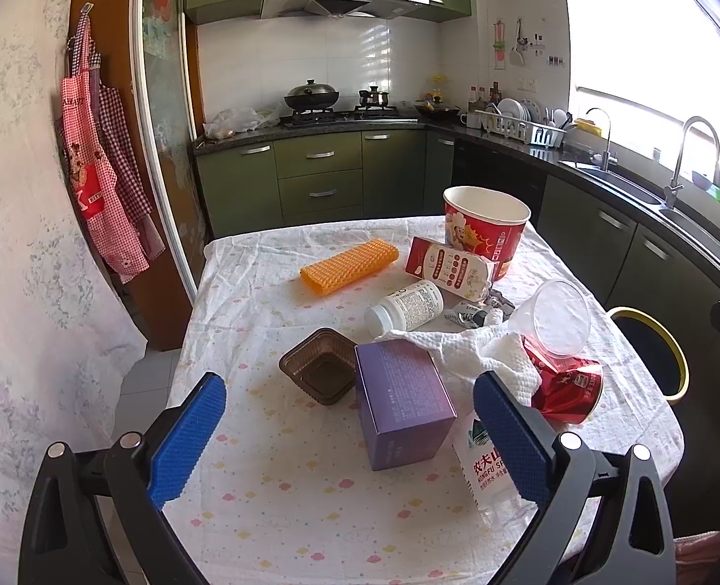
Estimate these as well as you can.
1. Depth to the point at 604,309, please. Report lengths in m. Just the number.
0.771
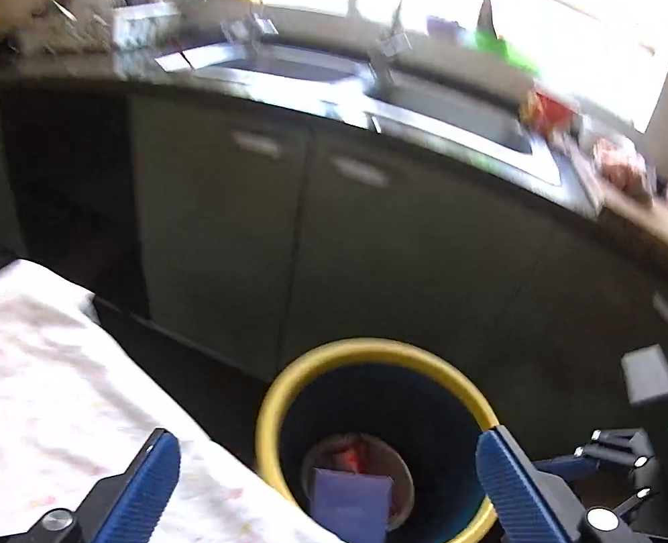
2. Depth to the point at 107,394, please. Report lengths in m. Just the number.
0.266
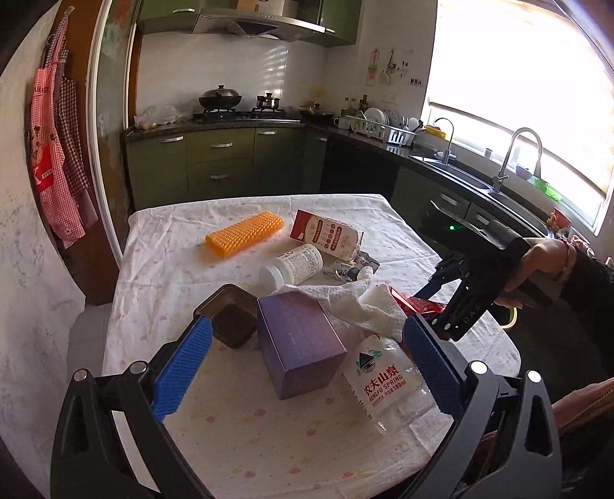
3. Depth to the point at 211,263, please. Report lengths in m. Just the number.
0.350
